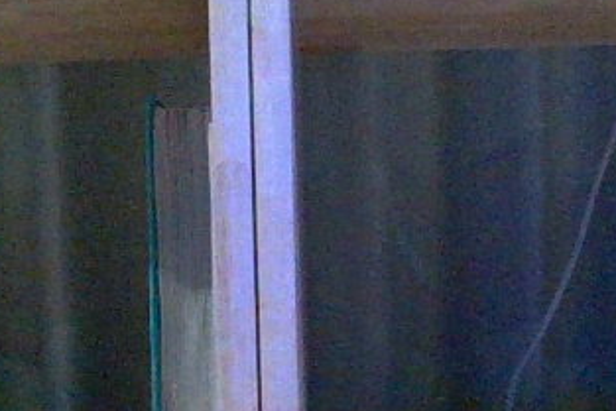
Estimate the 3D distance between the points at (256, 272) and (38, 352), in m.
0.519
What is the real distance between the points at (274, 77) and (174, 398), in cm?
20.9
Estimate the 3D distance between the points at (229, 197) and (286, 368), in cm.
8.7
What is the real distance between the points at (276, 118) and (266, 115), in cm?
0.5
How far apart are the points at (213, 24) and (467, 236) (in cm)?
42.4
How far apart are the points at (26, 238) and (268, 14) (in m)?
0.472
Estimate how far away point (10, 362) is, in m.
0.839
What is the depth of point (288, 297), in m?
0.372
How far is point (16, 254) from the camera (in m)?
0.757
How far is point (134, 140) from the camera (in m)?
0.457
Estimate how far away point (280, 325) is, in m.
0.369
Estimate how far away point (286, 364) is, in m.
0.374
